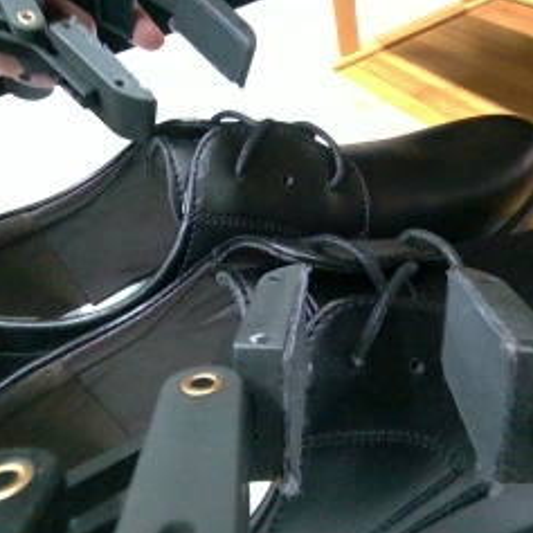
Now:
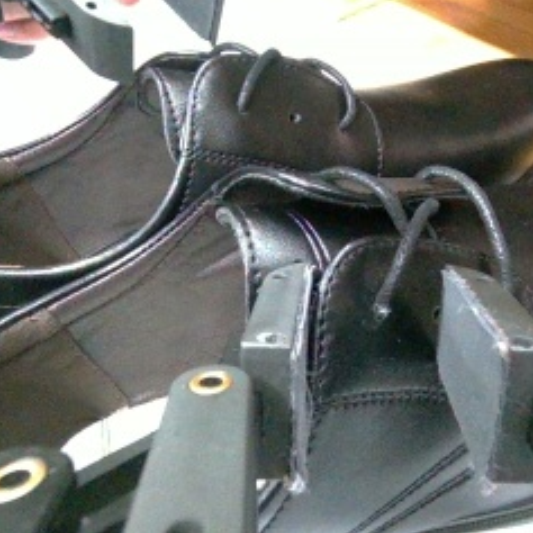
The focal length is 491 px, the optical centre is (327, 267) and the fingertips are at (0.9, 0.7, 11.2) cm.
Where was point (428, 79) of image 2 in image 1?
[413, 136]
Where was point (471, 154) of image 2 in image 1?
[452, 209]
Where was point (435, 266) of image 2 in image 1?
[411, 323]
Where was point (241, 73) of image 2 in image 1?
[239, 141]
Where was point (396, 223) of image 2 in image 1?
[377, 285]
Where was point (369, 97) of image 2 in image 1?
[358, 155]
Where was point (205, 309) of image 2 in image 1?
[205, 356]
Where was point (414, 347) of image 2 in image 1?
[389, 396]
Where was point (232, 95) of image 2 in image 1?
[230, 163]
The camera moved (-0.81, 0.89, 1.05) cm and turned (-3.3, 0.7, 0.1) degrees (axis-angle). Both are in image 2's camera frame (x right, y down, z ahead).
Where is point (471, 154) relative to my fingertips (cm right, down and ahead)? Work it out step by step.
Same point in image 1: (452, 209)
Lens distortion: small
With the camera's turn undone = (452, 209) rotated by (3.3, -0.7, -0.1) degrees = (447, 180)
Shift in y = 180 − 154 = 26 px
Pixels from centre = 180 − 267 = -87 px
Depth = (focal length × move down − pixels from centre × move ahead) ÷ shift = (491 × 0.89 − (-87) × 1.05) ÷ 26 = (436.99 − (-91.35)) ÷ 26 = 528.34 ÷ 26 = 20.3 cm
Right of the camera = (x − centre x) × depth ÷ focal length = (471 − 327) × 20.3 ÷ 491 = 6.0 cm
Down from the camera = (y − centre y) × depth ÷ focal length = (154 − 267) × 20.3 ÷ 491 = -4.7 cm
Offset = (right, down, depth) − fingertips = (6.0, -4.7, 20.3) − (0.9, 0.7, 11.2) = (5.1, -5.4, 9.1) cm
Between the fingers? no
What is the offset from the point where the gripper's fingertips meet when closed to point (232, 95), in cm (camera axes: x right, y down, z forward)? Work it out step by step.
Same point in image 1: (230, 163)
Lens distortion: small
With the camera's turn undone = (230, 163) rotated by (3.3, -0.7, -0.1) degrees = (222, 133)
Shift in y = 133 − 95 = 38 px
Pixels from centre = 133 − 267 = -134 px
Depth = (focal length × move down − pixels from centre × move ahead) ÷ shift = (491 × 0.89 − (-134) × 1.05) ÷ 38 = (436.99 − (-140.7)) ÷ 38 = 577.69 ÷ 38 = 15.2 cm
Right of the camera = (x − centre x) × depth ÷ focal length = (232 − 327) × 15.2 ÷ 491 = -2.9 cm
Down from the camera = (y − centre y) × depth ÷ focal length = (95 − 267) × 15.2 ÷ 491 = -5.3 cm
Offset = (right, down, depth) − fingertips = (-2.9, -5.3, 15.2) − (0.9, 0.7, 11.2) = (-3.8, -6.0, 4.0) cm
Between the fingers? no
